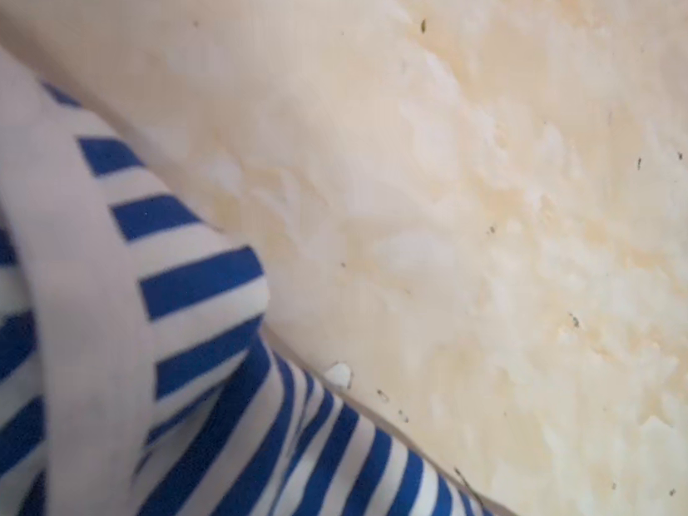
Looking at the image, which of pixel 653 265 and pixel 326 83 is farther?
pixel 653 265

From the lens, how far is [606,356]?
0.192m

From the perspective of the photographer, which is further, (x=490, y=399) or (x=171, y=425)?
(x=490, y=399)

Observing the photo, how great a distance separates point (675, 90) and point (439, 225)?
0.213 meters

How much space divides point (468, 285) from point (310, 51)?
0.071m

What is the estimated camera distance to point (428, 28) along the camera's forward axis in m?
0.173

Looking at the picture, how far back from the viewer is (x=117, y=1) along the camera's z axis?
0.369 ft

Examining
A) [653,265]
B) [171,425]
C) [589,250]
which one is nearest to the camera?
[171,425]

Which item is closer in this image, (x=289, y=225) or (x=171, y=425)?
(x=171, y=425)

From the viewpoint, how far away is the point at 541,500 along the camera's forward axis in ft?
0.504

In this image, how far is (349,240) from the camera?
0.440 feet

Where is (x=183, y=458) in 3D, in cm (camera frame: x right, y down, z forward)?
(-2.7, 3.2, 9.4)

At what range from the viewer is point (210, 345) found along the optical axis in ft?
0.304

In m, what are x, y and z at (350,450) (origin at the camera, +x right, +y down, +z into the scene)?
(0.001, 0.037, 0.113)

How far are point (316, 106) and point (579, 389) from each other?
118mm

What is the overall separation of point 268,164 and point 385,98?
0.149 feet

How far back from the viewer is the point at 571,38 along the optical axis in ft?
0.763

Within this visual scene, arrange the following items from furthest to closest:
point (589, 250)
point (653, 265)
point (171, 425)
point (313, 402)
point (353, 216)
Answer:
point (653, 265) > point (589, 250) > point (353, 216) > point (313, 402) > point (171, 425)

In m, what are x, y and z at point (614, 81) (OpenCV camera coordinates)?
(0.118, -0.071, 0.249)

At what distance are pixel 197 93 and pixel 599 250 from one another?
155 mm

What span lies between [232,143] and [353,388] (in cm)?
5.6

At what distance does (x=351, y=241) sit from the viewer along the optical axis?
5.27 inches

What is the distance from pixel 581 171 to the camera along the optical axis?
0.696 ft
